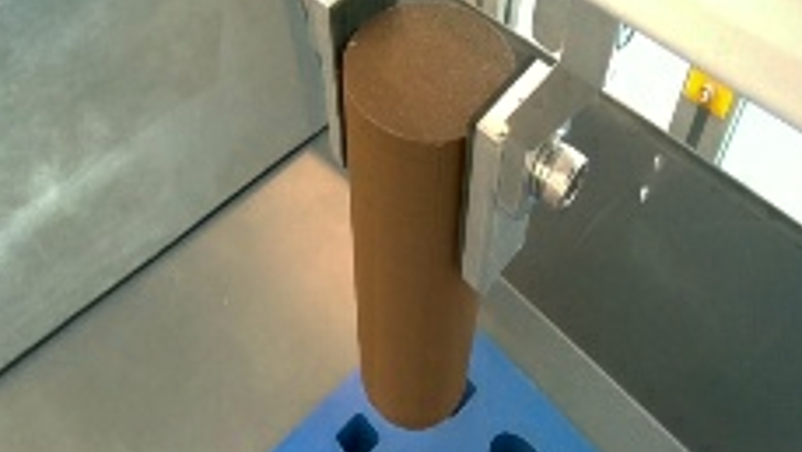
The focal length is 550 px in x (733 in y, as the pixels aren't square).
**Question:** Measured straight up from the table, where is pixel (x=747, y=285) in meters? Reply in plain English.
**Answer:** Relative to the table, the height of pixel (x=747, y=285) is 0.112 m.

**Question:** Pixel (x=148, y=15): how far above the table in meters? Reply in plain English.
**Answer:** Relative to the table, the height of pixel (x=148, y=15) is 0.106 m.

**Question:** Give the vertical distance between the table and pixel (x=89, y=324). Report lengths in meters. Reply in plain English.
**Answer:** Pixel (x=89, y=324) is 0.000 m above the table.

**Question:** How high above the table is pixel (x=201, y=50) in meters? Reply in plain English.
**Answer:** Relative to the table, the height of pixel (x=201, y=50) is 0.078 m.

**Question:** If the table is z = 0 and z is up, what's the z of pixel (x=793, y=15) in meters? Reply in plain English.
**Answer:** Relative to the table, the height of pixel (x=793, y=15) is 0.352 m.

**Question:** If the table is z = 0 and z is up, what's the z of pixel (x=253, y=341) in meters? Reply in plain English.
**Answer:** Relative to the table, the height of pixel (x=253, y=341) is 0.000 m.

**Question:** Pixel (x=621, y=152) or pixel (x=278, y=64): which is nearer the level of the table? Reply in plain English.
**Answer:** Of pixel (x=621, y=152) and pixel (x=278, y=64), pixel (x=278, y=64) is lower.

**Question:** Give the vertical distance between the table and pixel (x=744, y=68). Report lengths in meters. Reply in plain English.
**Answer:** Relative to the table, the height of pixel (x=744, y=68) is 0.345 m.

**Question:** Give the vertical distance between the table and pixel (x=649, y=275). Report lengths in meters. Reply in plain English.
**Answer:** Measured up from the table, pixel (x=649, y=275) is at 0.080 m.

